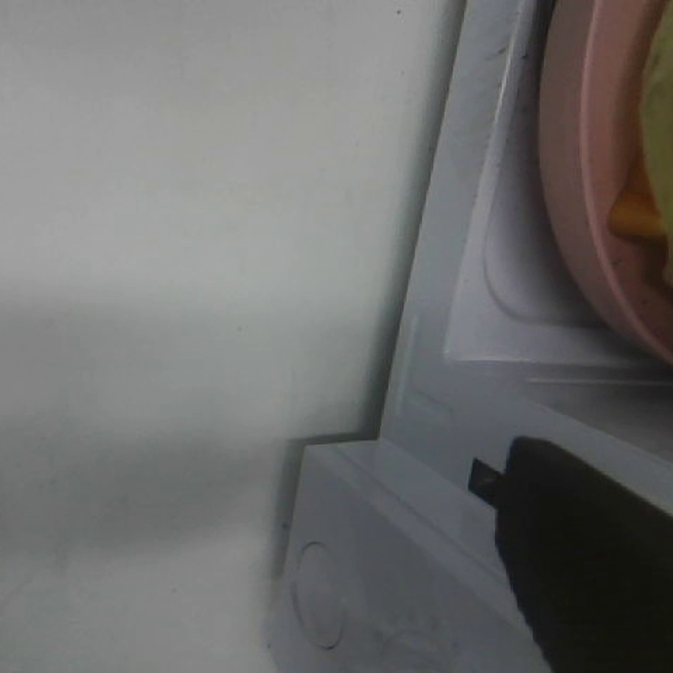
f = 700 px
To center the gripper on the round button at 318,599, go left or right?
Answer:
Easy: right.
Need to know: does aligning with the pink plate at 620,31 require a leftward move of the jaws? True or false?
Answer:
false
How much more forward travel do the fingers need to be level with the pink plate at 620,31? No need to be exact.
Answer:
About 16 centimeters.
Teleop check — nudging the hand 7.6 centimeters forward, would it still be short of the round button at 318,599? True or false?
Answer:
true
